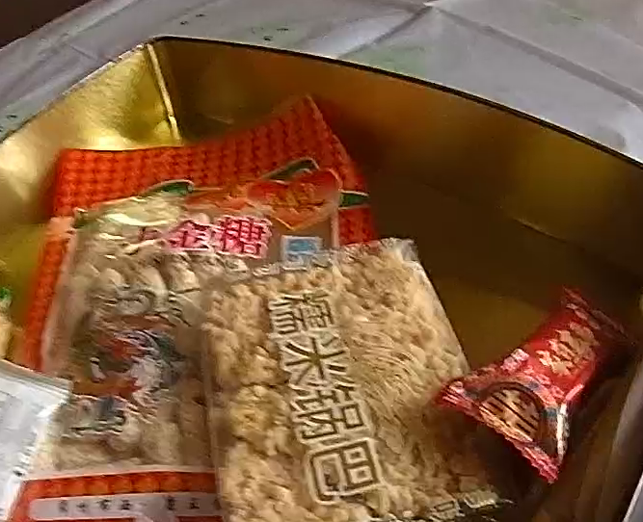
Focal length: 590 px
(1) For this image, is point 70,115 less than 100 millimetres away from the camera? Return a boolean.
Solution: False
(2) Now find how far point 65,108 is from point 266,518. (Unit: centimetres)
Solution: 22.5 centimetres or so.
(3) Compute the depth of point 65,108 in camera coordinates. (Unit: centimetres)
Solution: 26.8 centimetres, roughly.
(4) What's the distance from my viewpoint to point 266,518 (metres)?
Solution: It's 0.134 metres away.
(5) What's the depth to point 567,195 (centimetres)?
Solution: Depth: 21.4 centimetres.
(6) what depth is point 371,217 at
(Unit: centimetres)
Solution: About 24.0 centimetres from the camera.
